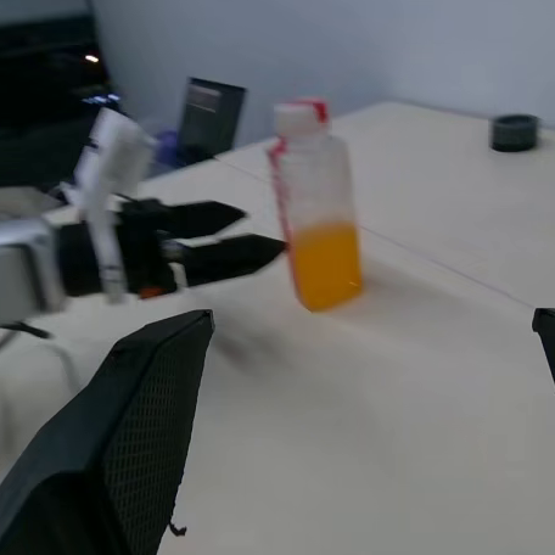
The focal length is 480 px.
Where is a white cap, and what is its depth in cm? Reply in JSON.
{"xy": [298, 119], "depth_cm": 31.4}
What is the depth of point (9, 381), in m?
0.347
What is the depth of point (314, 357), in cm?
33.9
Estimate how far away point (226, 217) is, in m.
0.376
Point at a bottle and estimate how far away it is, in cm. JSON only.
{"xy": [309, 160], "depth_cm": 31.9}
